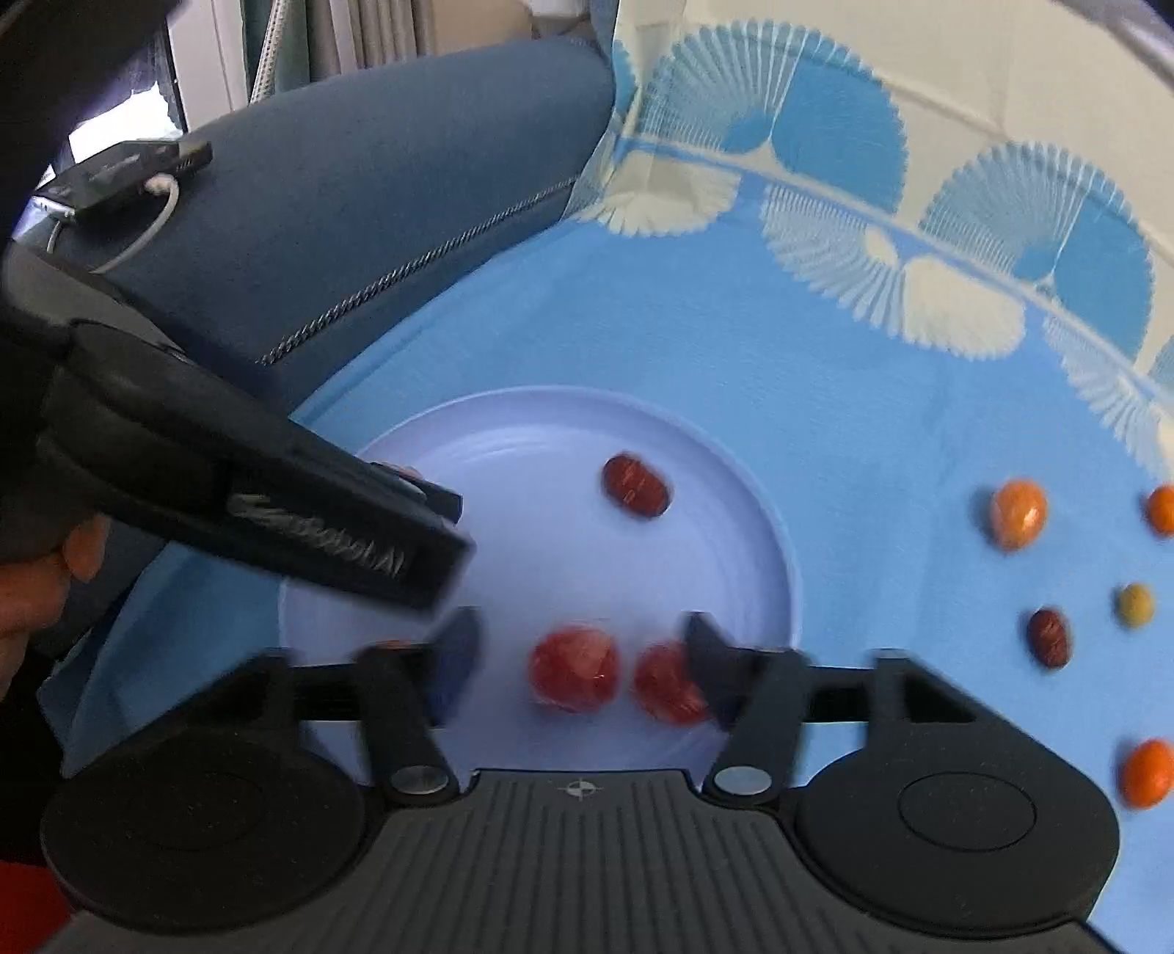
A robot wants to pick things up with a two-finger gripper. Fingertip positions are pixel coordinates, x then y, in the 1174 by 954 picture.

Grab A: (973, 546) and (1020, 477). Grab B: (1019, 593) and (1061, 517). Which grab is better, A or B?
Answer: A

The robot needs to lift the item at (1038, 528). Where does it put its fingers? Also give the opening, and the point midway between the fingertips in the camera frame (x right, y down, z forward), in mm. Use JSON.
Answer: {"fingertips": [[979, 485], [1043, 556]], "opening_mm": 58, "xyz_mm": [241, 16, 240]}

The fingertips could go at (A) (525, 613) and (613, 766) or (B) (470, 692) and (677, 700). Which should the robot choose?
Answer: A

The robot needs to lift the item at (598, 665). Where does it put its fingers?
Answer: [[570, 609], [576, 762]]

